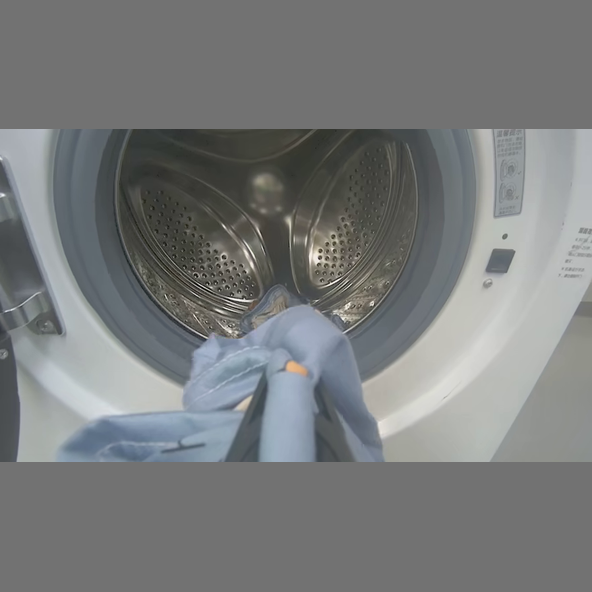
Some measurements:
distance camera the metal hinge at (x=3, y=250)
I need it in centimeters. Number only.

22.6

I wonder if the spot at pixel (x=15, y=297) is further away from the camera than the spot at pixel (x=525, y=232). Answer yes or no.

No

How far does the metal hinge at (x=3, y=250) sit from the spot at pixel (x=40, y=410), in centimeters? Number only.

14.8

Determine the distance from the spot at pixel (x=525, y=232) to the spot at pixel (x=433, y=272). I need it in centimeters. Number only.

8.6

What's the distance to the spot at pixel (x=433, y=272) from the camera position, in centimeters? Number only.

29.2

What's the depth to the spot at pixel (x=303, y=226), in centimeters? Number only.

60.4

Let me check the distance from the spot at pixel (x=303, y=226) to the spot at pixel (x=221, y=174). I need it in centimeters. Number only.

16.7

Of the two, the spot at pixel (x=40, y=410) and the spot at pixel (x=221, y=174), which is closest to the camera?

spot at pixel (x=40, y=410)

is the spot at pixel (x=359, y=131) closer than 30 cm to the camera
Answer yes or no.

No

